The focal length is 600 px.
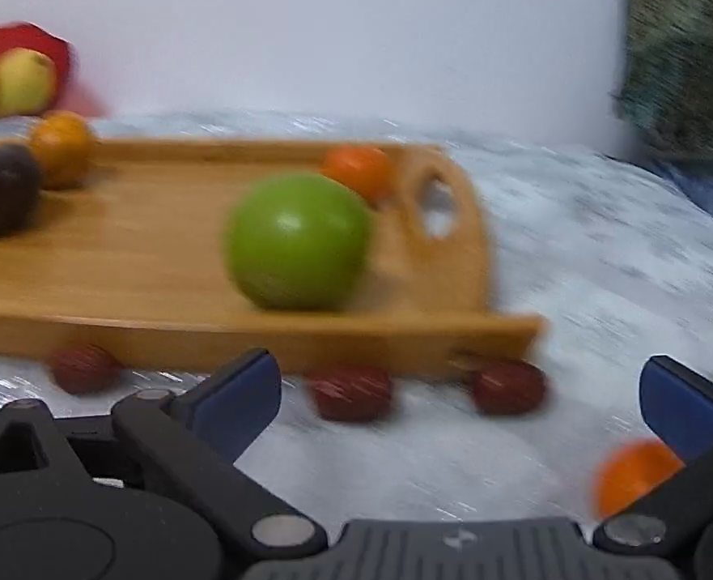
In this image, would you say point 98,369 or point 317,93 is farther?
point 317,93

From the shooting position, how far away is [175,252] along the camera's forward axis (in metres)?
0.306

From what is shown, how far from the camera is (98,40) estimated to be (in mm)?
719

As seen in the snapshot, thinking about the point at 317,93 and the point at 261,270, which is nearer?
the point at 261,270

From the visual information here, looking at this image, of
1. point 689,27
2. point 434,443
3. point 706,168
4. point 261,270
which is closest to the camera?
point 434,443

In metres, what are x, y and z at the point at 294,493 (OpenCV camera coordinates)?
(-0.021, 0.064, 0.183)

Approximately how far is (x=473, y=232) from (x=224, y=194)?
182mm

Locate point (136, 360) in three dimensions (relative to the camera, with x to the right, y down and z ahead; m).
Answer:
(-0.084, 0.028, 0.219)

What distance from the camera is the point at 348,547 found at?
5.9cm

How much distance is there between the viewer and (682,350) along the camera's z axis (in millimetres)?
252

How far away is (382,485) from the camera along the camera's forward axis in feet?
0.612

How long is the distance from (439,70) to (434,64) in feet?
0.038

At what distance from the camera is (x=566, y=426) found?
0.209m

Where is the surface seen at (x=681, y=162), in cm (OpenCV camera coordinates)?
(37.3, -14.3, 61.4)

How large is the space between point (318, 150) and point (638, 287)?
251 mm

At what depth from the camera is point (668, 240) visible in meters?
0.372

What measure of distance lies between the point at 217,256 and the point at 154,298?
4.9cm

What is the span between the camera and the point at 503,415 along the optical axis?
0.213 m

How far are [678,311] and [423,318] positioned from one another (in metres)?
0.158

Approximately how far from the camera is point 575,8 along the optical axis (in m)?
0.693

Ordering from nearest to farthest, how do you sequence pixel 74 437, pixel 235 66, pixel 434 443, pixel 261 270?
1. pixel 74 437
2. pixel 434 443
3. pixel 261 270
4. pixel 235 66

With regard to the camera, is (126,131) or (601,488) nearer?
(601,488)

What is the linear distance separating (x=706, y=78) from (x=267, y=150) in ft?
1.659
